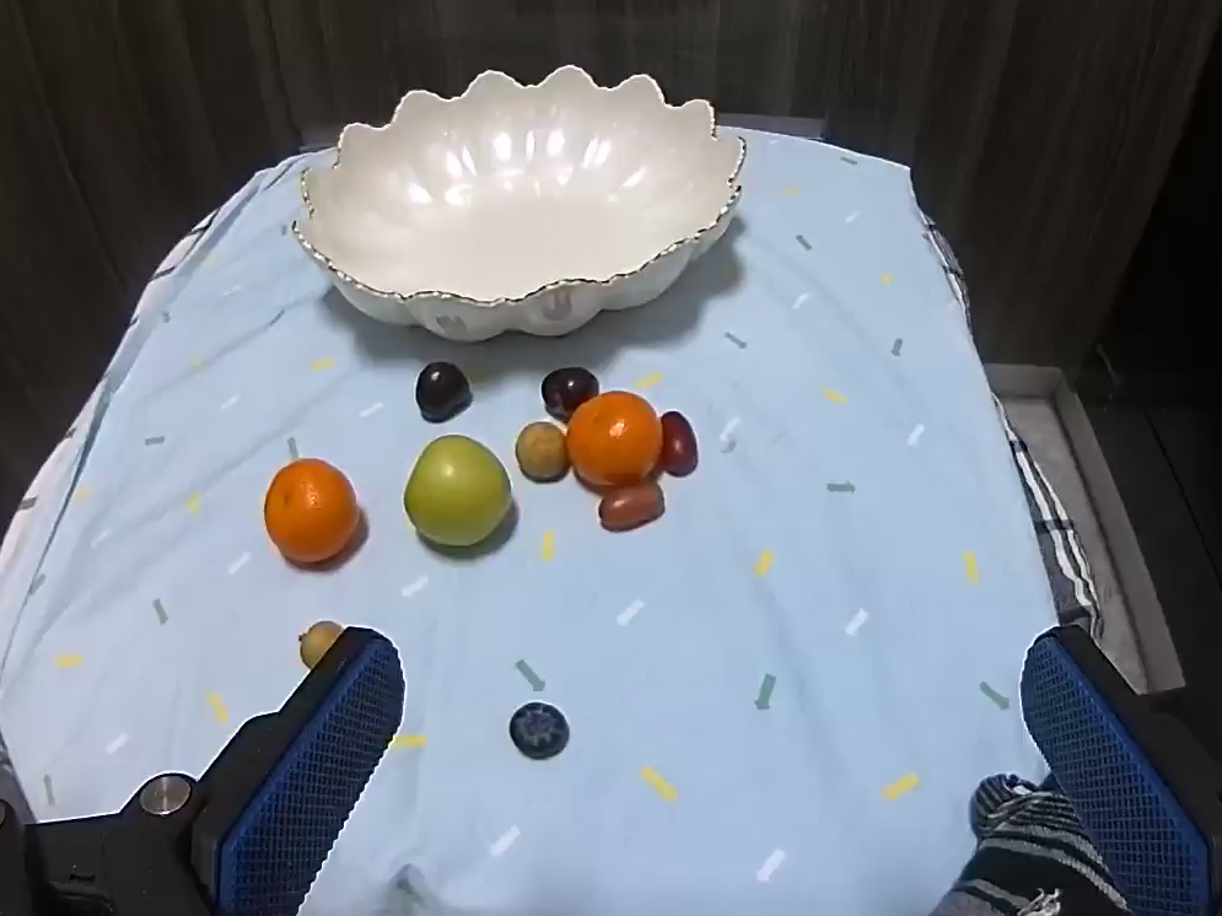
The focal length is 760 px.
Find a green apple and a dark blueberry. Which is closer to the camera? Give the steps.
Green apple: pixel (457, 489), depth ≈ 30.7 cm
Dark blueberry: pixel (443, 389), depth ≈ 37.6 cm
Depths: 30.7 < 37.6
Closer to the camera: green apple
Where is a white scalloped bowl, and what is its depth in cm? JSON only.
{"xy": [505, 206], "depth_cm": 51.5}
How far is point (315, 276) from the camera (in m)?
0.456
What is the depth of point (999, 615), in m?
0.310
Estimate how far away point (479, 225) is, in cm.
49.9
